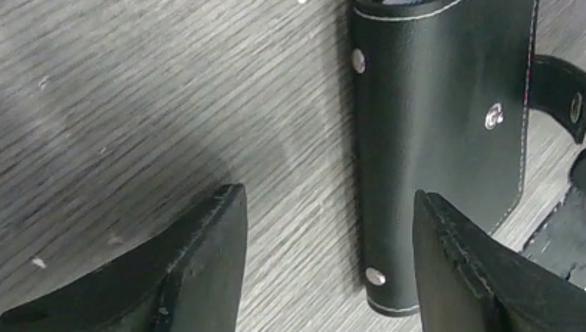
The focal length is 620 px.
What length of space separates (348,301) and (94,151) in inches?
4.49

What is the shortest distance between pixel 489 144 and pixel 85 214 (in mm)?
125

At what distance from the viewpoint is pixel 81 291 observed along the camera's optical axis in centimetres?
8.8

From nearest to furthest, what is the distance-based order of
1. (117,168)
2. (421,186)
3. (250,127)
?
(117,168) < (250,127) < (421,186)

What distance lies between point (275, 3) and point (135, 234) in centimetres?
6.0

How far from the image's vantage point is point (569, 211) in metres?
0.329

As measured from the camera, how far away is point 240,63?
140 mm

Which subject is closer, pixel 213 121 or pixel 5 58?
pixel 5 58

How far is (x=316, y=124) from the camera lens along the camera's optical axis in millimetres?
165

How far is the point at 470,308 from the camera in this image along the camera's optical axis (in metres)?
0.083

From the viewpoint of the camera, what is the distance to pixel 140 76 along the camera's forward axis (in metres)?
0.124

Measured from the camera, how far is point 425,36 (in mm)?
150

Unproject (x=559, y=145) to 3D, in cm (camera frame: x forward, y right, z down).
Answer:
(28.7, 12.7, -1.0)

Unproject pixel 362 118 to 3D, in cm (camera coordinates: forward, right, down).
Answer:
(16.5, 1.9, -1.3)

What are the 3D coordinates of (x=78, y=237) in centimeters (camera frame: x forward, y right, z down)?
(12.9, -4.3, 1.4)

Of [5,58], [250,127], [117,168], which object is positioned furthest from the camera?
[250,127]

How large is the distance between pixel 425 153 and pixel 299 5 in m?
0.056

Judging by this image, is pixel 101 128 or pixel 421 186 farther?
pixel 421 186

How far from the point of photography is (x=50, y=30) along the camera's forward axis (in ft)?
0.357

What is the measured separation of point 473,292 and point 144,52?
77mm

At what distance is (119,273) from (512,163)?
0.157 metres

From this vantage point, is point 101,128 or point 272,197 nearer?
point 101,128

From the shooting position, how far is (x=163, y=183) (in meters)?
0.138
